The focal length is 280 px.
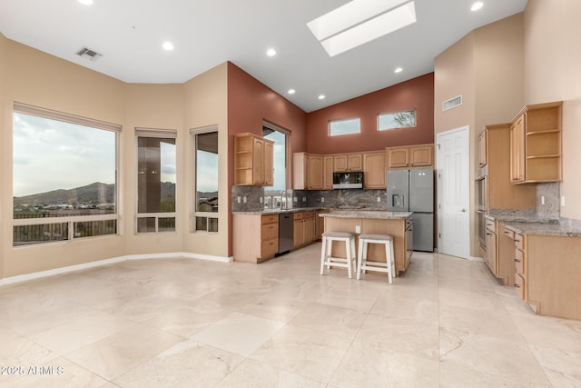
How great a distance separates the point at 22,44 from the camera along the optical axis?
4.12m

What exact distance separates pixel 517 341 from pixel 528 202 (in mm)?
2727

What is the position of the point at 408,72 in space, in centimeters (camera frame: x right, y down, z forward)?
(280, -289, 666)

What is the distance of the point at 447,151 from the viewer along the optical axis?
593 cm

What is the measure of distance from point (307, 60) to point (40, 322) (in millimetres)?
5582

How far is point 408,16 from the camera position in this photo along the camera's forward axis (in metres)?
4.79

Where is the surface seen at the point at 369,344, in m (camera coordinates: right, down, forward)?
(0.64, 1.24, 2.30)

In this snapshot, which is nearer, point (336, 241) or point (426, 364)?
point (426, 364)

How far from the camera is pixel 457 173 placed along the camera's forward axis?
18.7 feet

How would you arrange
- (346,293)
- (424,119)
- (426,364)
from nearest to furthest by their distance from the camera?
(426,364) → (346,293) → (424,119)

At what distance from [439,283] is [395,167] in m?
3.42

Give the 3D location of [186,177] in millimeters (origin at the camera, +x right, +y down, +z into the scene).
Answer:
(-2143, -337, 5773)

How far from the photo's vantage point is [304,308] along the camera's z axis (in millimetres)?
3070

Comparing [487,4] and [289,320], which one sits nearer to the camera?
[289,320]

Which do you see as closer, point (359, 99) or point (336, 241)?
point (336, 241)

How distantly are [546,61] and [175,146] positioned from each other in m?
6.33

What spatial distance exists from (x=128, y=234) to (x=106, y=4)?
3.87m

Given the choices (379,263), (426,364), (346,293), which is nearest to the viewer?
(426,364)

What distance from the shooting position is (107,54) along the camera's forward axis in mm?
4598

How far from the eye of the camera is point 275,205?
711 centimetres

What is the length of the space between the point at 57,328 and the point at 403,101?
7765mm

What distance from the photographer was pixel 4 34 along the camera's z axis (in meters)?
3.91

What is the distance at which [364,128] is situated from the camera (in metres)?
7.78
